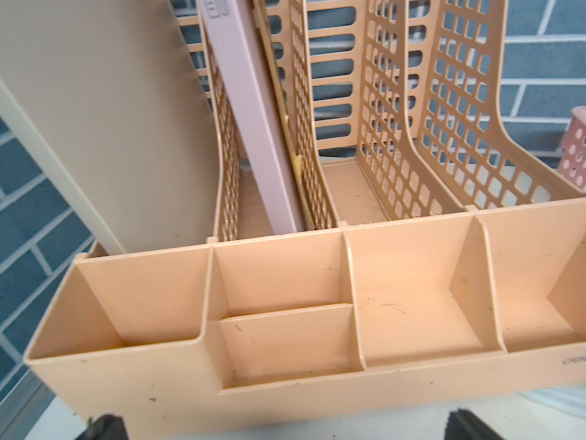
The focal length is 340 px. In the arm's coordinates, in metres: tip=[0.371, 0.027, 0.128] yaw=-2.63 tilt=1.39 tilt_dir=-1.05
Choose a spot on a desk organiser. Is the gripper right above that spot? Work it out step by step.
Desk organiser: pixel (387, 394)
Where the gripper would land: below the picture
Gap right in the picture ≈ 0.054 m
Gap up in the picture ≈ 0.053 m
Picture right, in the arm's axes = (cos(yaw), sin(yaw)) = (cos(-2.63), sin(-2.63)) = (-0.872, -0.490)
Picture up, in the arm's axes = (-sin(yaw), cos(yaw)) = (0.490, -0.872)
Move = gap right × picture right + gap up × picture up = 0.054 × (-0.872, -0.490) + 0.053 × (0.490, -0.872) = (-0.021, -0.073) m
Target = tip + move = (0.371, 0.027) + (-0.021, -0.073) = (0.350, -0.046) m
Distance to move = √((-0.021)² + (-0.073)²) = 0.076 m
Lined up (within 0.02 m)? 0.076 ≥ 0.02, so no
